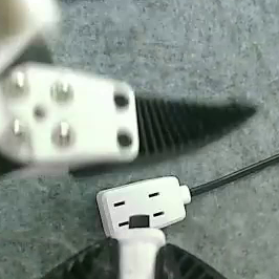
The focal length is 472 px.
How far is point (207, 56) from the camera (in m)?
0.31
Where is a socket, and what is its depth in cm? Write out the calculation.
Location: (143, 205)
Opposite edges: (101, 217), (189, 195)
Apparent span = √((189 - 101)² + (217 - 195)²) = 91 px
Real span ≈ 5.8 cm
Depth = focal length · real span / apparent span = 472 · 5.8 / 91 = 30.1 cm
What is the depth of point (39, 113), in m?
0.10
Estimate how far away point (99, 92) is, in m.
0.11
